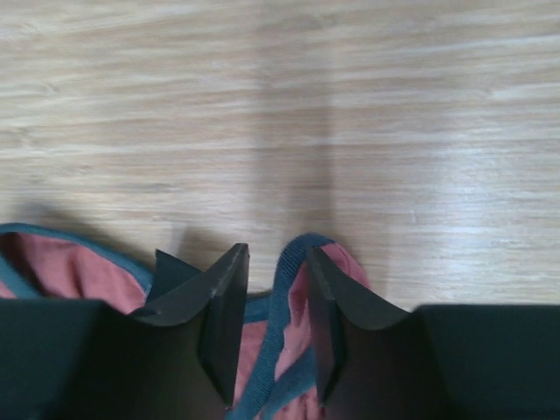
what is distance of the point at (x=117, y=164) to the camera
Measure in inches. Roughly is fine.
Around 7 in.

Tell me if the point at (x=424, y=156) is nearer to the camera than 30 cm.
Yes.

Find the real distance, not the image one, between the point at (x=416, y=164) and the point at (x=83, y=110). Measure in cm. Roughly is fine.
Around 17 cm.

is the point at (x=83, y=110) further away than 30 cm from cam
No.

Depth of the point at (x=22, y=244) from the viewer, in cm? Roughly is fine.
Around 20 cm.

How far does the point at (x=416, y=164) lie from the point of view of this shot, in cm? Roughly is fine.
Around 16 cm.

